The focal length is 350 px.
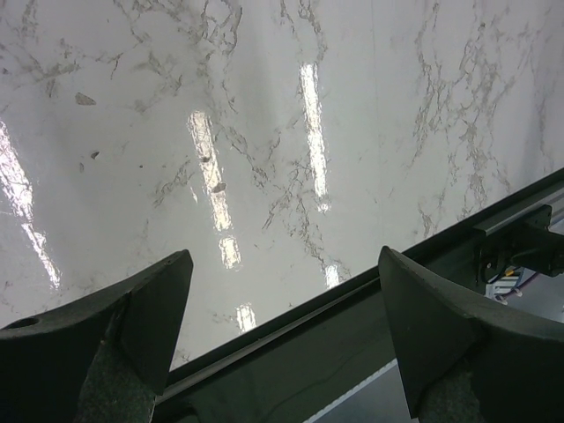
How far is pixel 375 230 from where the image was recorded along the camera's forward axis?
36.9 cm

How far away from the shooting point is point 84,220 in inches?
8.77

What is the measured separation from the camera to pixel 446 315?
85mm

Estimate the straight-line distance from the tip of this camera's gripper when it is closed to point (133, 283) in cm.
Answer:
6.4

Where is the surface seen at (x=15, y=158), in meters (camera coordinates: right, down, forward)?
(-0.156, -0.031, 0.196)

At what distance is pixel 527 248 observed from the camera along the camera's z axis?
0.496 meters

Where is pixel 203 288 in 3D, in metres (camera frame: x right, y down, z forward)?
(-0.068, 0.062, 0.281)

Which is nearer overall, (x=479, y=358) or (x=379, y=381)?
(x=479, y=358)

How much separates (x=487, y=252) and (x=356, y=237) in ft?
0.834

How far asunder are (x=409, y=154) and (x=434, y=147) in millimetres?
42

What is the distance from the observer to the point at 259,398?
13.36 inches

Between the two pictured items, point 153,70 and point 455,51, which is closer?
point 153,70

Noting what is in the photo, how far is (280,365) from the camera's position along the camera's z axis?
344 millimetres

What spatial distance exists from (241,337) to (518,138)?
0.451m

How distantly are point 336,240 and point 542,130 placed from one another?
391 mm

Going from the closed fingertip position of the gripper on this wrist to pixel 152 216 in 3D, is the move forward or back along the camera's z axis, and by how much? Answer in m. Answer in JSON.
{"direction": "forward", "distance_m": 0.096}

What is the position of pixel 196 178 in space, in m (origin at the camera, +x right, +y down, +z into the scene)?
(-0.067, -0.025, 0.254)

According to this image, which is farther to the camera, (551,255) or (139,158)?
(551,255)

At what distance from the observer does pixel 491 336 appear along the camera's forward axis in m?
0.067

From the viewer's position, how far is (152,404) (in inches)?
4.21

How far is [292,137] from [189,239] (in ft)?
0.383

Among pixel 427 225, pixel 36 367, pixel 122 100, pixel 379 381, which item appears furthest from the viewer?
pixel 379 381

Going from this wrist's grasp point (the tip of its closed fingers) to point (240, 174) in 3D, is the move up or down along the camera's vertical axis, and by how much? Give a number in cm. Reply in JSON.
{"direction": "up", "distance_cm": 4.8}

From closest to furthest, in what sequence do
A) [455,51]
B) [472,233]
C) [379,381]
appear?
1. [455,51]
2. [379,381]
3. [472,233]

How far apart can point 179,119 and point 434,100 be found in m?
0.269

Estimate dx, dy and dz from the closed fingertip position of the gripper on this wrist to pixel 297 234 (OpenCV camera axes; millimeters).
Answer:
(11, 1, 168)

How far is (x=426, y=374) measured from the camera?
0.099m
